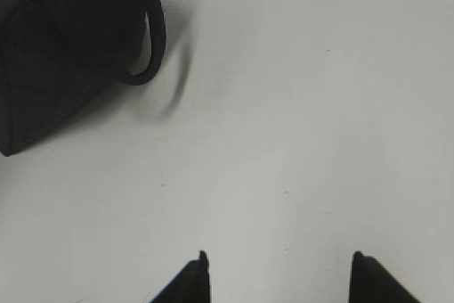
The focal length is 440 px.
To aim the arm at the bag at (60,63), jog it 18 cm to the left and 2 cm up.
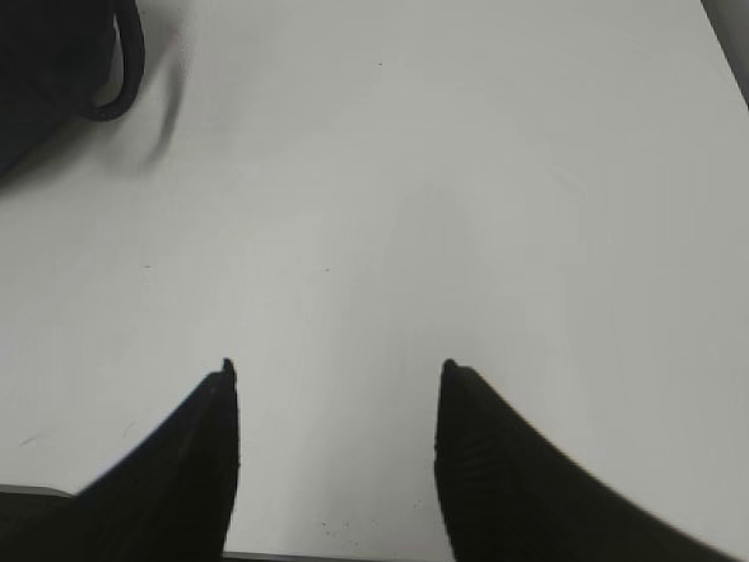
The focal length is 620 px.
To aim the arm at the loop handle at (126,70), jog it 13 cm to the left and 3 cm up.
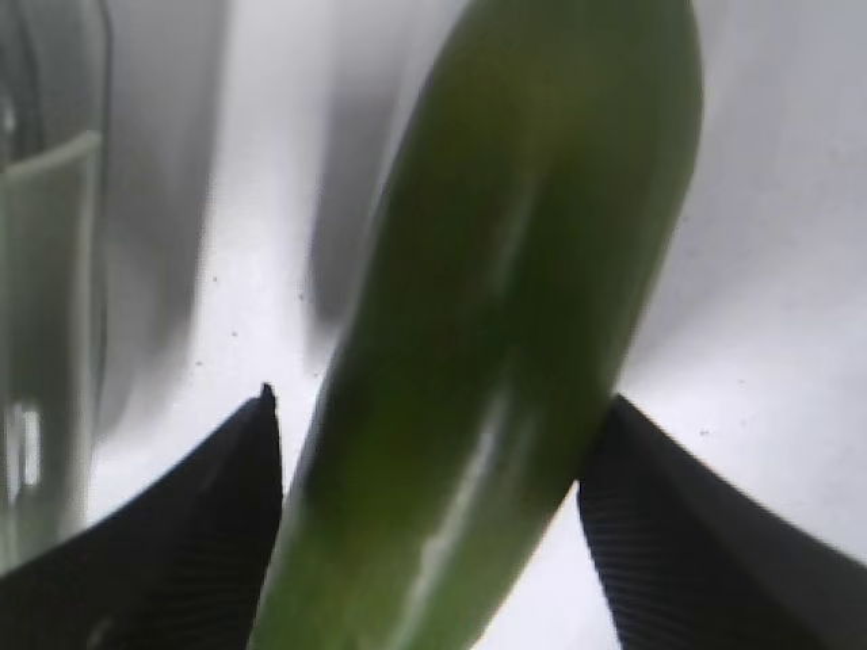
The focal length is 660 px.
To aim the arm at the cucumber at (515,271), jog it 1 cm to the right and 4 cm up.
